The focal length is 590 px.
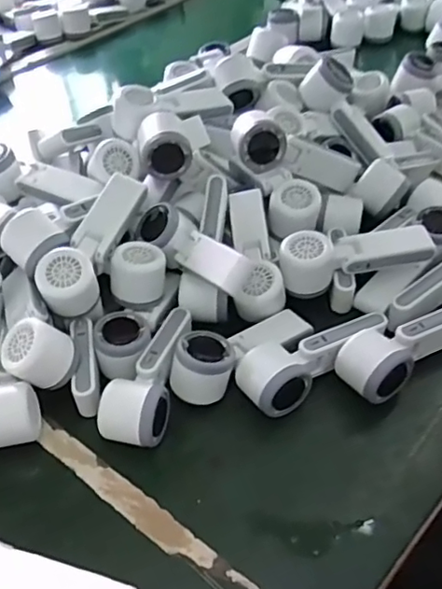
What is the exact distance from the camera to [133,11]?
1.415 m

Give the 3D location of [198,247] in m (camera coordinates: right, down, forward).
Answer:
(-0.025, -0.047, 0.629)

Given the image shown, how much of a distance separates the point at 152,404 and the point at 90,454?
8.3 cm

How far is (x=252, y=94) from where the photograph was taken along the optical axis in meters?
0.870

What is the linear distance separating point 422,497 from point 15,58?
121.7cm

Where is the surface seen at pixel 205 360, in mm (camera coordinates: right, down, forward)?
(-15, 65, 561)

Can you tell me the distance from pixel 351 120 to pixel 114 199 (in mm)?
368

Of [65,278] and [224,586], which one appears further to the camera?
[65,278]

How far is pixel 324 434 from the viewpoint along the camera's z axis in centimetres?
56.8

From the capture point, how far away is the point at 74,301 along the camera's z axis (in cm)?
58.9

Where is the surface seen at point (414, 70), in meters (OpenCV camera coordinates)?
(0.298, -0.340, 0.988)

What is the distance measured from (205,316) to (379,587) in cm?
31.8

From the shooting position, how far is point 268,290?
2.069ft

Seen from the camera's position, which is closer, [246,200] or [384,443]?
[384,443]

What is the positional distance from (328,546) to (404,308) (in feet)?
0.892

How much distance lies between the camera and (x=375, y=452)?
54.9cm

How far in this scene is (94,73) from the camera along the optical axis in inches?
54.92

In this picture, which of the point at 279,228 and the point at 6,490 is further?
the point at 279,228

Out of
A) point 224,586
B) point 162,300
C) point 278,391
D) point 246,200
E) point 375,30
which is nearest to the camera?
point 224,586

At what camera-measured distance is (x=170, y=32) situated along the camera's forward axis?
1.544 m

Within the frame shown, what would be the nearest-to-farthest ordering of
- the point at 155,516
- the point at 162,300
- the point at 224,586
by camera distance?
the point at 224,586, the point at 155,516, the point at 162,300

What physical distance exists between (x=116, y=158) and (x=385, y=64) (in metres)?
0.748

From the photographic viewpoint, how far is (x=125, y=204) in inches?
25.14
